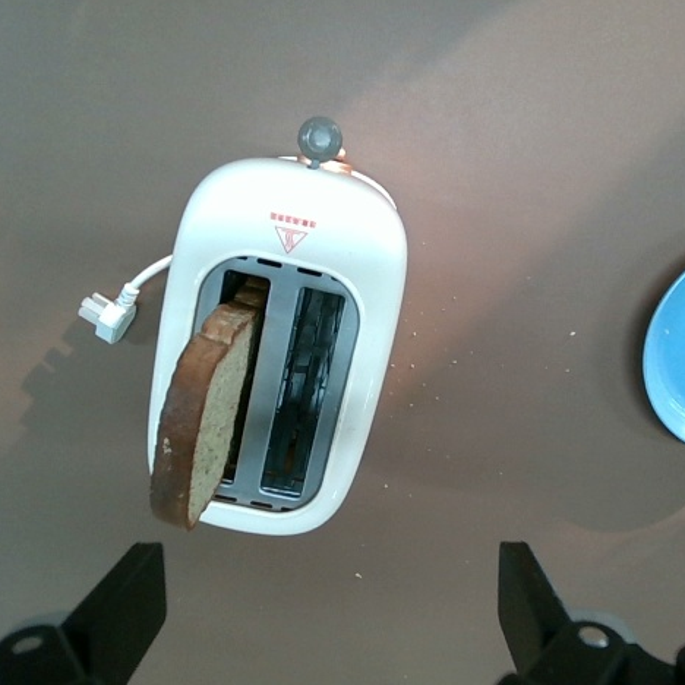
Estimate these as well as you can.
Estimate the gripper-frame move that brings the fingertips to the slice. Measure in centimeters.
6.2 cm to the left; 2.9 cm up; 9.2 cm forward
